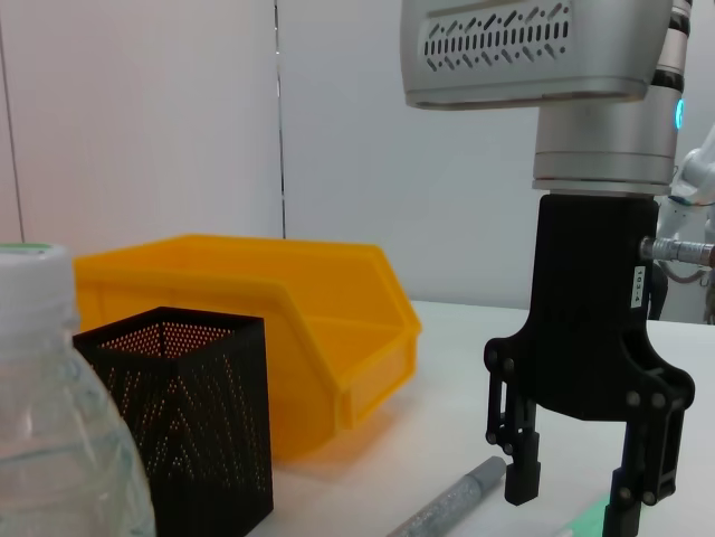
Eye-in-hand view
* **closer to camera (the point at (546, 27) vs the point at (20, 36)):** The point at (546, 27).
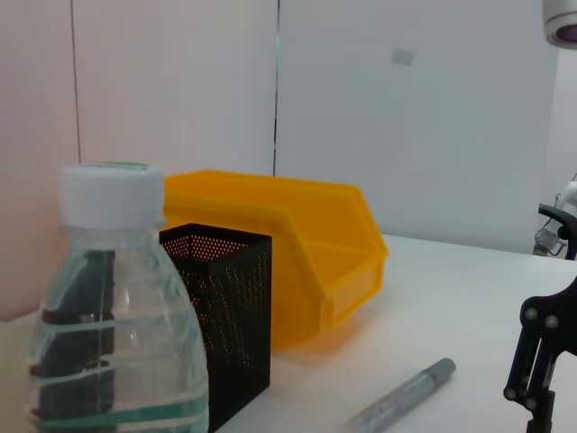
* **closer to camera (the point at (508, 406) vs the point at (310, 41)):** The point at (508, 406).
